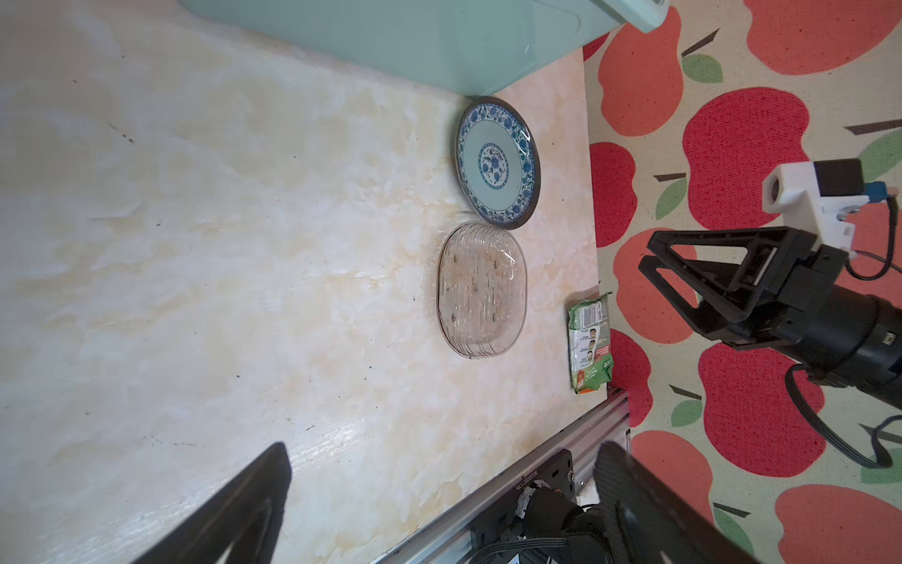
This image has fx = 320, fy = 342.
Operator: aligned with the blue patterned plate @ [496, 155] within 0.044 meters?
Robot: no
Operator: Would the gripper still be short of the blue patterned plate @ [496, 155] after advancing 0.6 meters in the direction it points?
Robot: no
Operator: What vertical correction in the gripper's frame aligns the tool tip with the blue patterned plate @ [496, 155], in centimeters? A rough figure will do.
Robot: up 4
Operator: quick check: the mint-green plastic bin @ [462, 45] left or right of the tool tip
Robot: right
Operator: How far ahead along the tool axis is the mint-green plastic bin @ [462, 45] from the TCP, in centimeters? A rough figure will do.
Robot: 27
